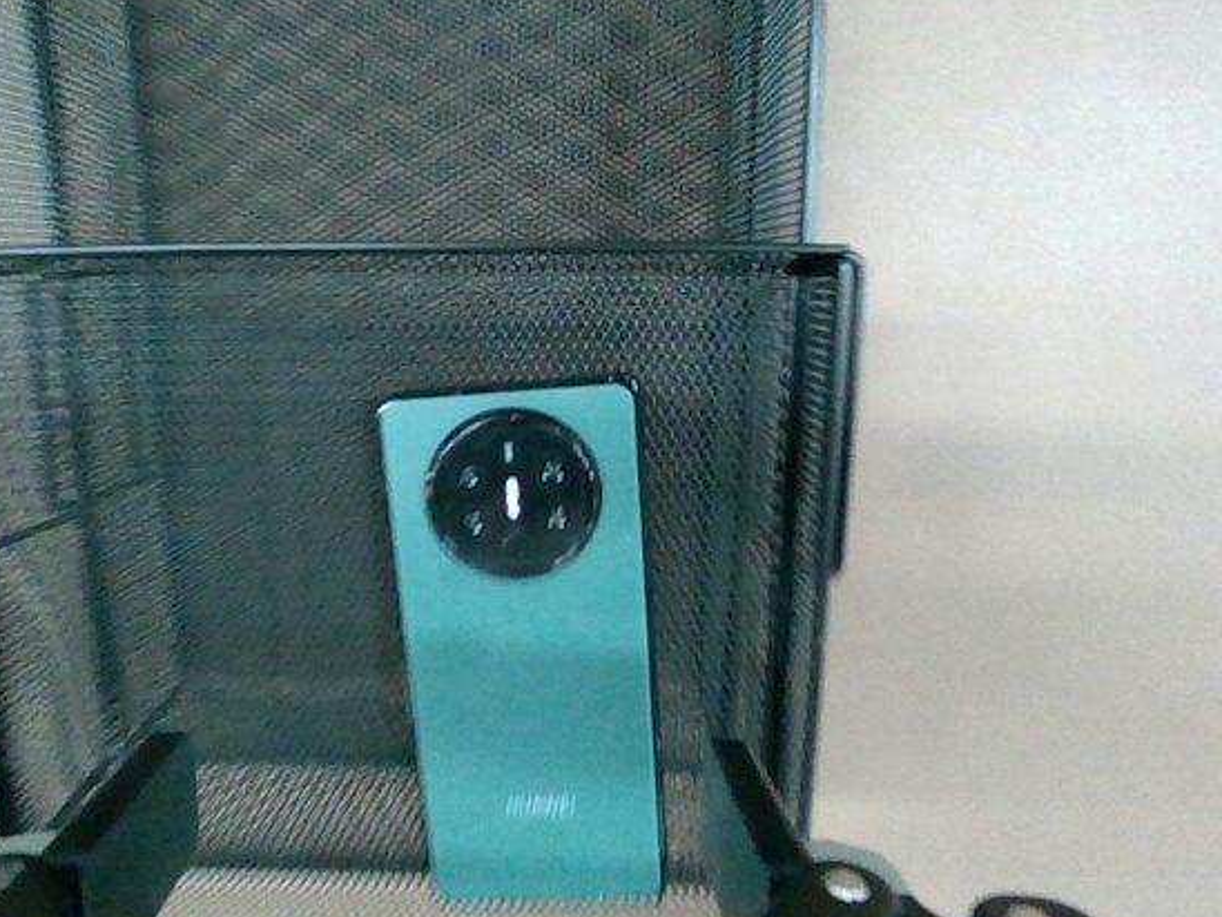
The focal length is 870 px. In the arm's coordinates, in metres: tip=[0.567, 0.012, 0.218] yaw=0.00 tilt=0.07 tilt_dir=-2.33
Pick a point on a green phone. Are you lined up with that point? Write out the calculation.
Green phone: at (520, 643)
Where the gripper would land: (487, 610)
Gap right in the image ~ 0.009 m
Gap up in the image ~ -0.009 m
Image right, in the arm's axes = (cos(yaw), sin(yaw)) = (cos(0.00), sin(0.00)) = (1.000, 0.000)
Image up, in the arm's axes = (-sin(yaw), cos(yaw)) = (0.000, 1.000)
Move = gap right * image right + gap up * image up = 0.009 * (1.000, 0.000) + (-0.009) * (0.000, 1.000) = (0.009, -0.009) m
New position = tip + move = (0.567, 0.012) + (0.009, -0.009) = (0.576, 0.003) m
Distance to move = sqrt(0.009**2 + (-0.009)**2) = 0.013 m
Lined up (within 0.02 m)? 0.013 < 0.02, so yes
